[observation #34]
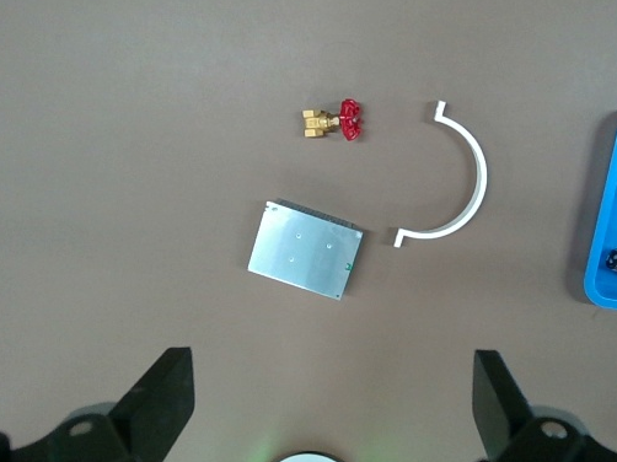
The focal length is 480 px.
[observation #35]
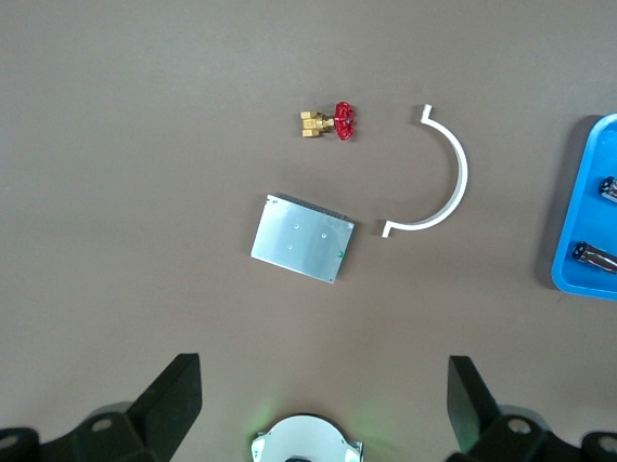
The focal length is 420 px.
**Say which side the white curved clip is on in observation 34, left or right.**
right

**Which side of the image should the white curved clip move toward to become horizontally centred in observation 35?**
left

